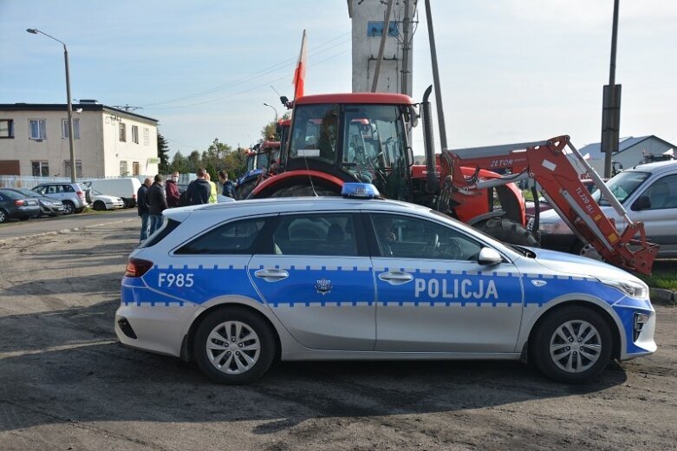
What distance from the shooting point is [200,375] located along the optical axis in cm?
638

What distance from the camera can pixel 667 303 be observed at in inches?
385

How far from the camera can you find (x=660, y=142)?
62.7m

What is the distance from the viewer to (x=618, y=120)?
1489 centimetres

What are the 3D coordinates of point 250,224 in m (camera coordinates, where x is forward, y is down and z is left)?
(6.27, -0.01, 0.81)

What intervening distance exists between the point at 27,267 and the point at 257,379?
30.9 ft

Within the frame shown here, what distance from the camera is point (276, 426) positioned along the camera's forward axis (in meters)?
5.12

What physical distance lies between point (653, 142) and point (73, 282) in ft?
201

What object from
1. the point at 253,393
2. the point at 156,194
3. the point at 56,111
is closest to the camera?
the point at 253,393

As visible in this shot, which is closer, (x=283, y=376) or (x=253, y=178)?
(x=283, y=376)

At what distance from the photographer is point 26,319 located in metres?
8.79

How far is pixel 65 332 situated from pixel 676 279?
353 inches

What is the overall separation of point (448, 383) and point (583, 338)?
1.27 m

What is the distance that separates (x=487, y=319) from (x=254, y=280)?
2090 mm

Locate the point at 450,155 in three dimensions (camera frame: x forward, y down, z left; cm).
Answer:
(1002, -103, -164)

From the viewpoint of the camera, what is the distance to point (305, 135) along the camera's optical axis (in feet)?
33.1

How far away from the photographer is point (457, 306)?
6020 millimetres

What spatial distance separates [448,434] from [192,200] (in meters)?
9.68

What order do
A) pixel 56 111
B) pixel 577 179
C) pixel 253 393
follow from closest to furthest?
pixel 253 393 < pixel 577 179 < pixel 56 111

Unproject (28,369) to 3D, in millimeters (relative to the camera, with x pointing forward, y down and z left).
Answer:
(6586, 1386, 2998)

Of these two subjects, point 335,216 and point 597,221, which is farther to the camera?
point 597,221

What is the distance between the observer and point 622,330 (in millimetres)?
6098

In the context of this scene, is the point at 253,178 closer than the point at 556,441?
No
